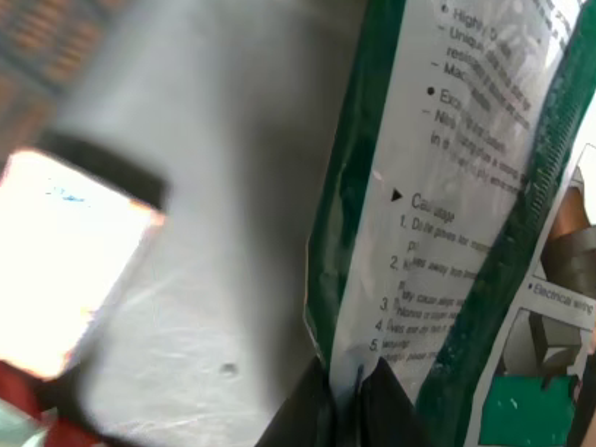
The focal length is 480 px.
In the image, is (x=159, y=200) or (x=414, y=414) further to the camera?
(x=159, y=200)

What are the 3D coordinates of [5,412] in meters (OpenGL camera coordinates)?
(-0.103, -0.067, -0.178)

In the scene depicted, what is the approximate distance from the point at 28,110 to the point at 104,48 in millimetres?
44

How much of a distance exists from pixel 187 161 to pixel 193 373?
0.095 m

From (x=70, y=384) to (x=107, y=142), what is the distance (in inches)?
4.18

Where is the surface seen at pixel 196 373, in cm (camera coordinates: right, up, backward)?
(-4.4, -6.6, -21.6)

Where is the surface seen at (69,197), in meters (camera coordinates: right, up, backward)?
(-0.087, 0.010, -0.189)

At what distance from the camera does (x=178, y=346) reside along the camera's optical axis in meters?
0.216

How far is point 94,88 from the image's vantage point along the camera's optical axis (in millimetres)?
217

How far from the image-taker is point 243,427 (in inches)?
8.48

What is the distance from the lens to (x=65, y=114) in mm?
214

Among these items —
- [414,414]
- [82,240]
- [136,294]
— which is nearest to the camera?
[414,414]

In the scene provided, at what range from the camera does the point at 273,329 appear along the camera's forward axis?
21.9 cm

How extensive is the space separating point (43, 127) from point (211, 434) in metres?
0.149

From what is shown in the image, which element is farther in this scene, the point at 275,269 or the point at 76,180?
the point at 275,269

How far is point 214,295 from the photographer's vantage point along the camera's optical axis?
8.60 inches

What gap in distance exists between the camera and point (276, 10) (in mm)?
228

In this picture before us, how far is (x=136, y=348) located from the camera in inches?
8.46

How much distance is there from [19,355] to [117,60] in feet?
0.420

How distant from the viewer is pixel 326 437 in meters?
0.072

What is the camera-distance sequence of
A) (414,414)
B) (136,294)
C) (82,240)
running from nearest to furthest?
(414,414) < (82,240) < (136,294)

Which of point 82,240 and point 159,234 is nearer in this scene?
point 82,240

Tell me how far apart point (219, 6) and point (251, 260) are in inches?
4.74
